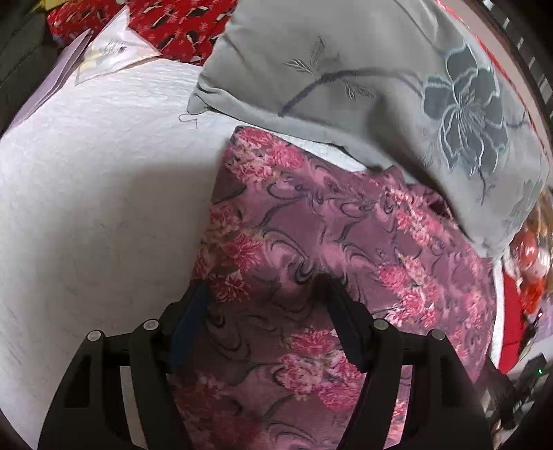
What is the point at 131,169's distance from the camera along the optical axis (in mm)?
141

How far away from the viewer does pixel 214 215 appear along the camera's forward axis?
4.92 inches

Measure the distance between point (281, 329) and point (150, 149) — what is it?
0.168 m

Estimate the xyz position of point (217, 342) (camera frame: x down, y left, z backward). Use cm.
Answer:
(5.9, 2.6, -9.6)

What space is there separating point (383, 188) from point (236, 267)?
0.142m

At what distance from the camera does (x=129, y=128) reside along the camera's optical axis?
0.159 meters

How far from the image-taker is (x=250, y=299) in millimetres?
109

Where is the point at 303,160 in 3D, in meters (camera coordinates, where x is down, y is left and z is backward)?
(-0.051, -0.027, -0.155)

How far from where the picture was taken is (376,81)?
14.0 centimetres

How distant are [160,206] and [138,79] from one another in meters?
0.219

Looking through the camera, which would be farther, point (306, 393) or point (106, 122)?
point (106, 122)

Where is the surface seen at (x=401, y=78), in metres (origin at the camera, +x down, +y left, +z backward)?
(-0.138, -0.125, -0.133)

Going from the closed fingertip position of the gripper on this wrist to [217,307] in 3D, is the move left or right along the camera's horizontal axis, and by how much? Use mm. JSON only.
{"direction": "left", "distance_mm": 26}

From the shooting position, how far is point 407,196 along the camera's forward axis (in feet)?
0.567

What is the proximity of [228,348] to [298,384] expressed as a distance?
4.3 cm

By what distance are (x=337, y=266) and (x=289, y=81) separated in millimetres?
164

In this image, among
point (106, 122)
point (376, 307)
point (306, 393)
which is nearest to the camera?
point (306, 393)

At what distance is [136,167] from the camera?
14.3 centimetres

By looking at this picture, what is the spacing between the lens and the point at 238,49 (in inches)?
5.80

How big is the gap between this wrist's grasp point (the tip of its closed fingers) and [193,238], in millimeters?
55

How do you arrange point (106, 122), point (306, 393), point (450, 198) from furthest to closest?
point (450, 198) → point (106, 122) → point (306, 393)

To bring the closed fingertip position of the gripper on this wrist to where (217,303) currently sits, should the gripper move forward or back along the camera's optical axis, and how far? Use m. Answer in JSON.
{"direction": "back", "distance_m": 0.025}

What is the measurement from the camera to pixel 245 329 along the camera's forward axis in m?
0.101

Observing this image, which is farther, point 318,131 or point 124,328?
point 318,131

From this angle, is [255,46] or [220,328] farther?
[255,46]

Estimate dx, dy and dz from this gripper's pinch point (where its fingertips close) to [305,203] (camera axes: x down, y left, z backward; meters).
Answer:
(-0.050, -0.025, -0.007)

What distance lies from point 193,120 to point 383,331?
218 mm
